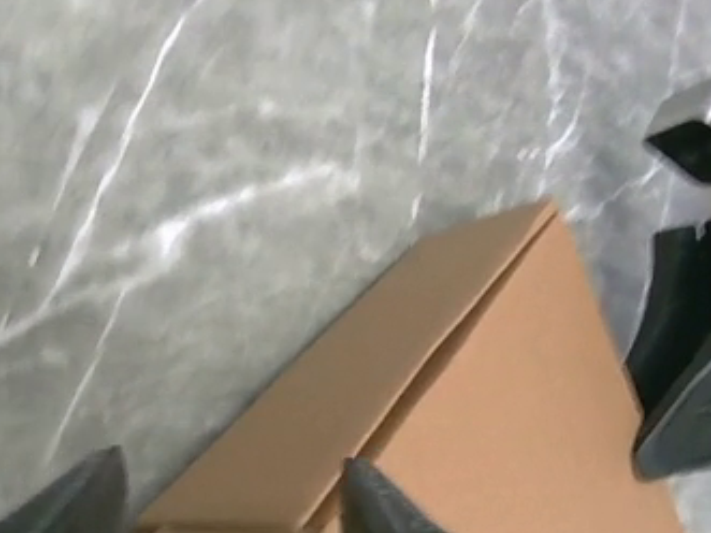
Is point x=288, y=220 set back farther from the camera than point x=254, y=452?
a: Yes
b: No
a
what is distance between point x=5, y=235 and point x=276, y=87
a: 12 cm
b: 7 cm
a
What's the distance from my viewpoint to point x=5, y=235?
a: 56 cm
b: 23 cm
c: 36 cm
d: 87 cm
b
